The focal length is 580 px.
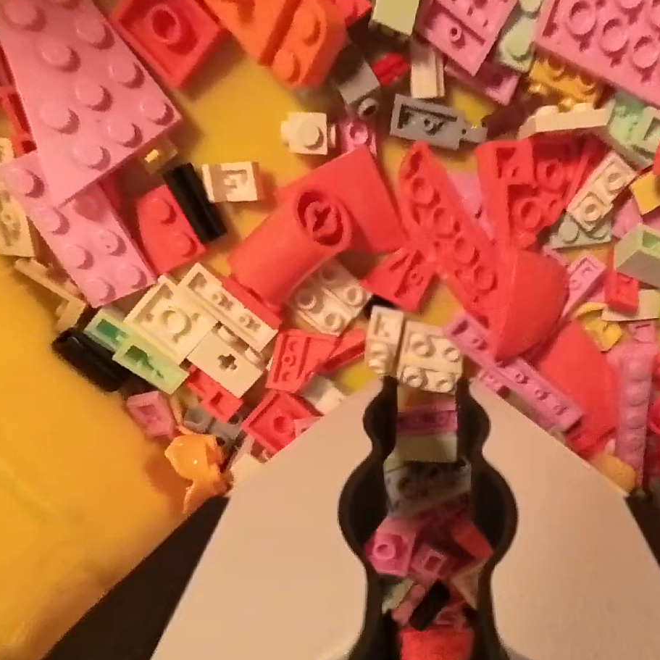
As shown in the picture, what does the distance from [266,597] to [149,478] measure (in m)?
0.082

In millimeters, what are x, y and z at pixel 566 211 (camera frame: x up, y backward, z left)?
(29, -146, -61)

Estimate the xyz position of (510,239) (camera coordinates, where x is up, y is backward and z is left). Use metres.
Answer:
(0.021, -0.141, -0.045)

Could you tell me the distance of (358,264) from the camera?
153 mm

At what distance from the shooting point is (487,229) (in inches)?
5.76

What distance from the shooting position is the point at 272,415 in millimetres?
161

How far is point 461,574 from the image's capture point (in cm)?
16.6

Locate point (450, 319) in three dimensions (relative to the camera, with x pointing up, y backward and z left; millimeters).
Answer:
(2, -153, -33)

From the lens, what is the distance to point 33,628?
0.335 ft

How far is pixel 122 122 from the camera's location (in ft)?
0.458

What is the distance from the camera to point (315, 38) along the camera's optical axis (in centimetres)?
12.5

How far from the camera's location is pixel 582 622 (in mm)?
64

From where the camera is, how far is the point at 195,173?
0.147m
